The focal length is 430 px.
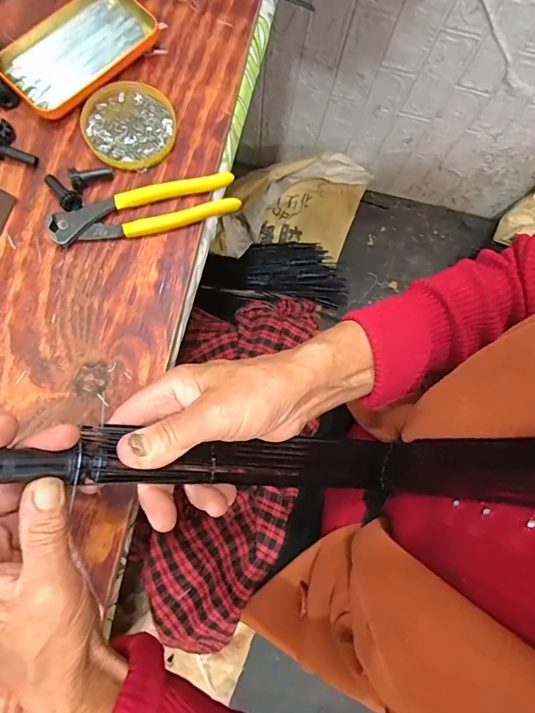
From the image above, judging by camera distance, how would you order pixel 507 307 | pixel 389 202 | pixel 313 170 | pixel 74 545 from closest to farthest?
1. pixel 507 307
2. pixel 74 545
3. pixel 313 170
4. pixel 389 202

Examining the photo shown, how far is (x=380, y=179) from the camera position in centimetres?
119.6

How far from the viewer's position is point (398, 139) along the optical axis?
3.427 feet

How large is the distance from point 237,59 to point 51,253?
0.265m

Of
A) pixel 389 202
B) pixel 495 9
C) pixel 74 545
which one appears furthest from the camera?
pixel 389 202

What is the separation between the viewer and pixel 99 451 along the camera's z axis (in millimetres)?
249

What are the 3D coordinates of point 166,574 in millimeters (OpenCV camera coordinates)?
(-110, 237, 468)

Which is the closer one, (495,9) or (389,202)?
(495,9)

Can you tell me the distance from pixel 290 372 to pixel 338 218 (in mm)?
1052

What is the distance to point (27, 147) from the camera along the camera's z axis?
1.295ft

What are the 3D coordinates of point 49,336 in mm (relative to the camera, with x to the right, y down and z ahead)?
(-185, -17, 364)

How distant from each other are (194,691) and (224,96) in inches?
19.45

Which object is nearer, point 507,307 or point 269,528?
point 507,307

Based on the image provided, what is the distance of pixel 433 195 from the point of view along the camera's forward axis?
4.009 feet

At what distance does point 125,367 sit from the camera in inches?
14.32

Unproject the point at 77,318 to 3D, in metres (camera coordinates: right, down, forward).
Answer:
(-0.163, -0.033, 0.369)

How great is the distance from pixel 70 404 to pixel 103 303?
0.293 feet

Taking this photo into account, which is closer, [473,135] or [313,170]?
[473,135]

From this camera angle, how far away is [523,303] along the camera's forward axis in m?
0.296

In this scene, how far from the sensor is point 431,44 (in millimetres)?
804

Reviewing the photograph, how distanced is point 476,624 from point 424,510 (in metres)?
0.120

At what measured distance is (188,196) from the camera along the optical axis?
1.302ft

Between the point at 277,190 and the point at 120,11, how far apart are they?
708 mm
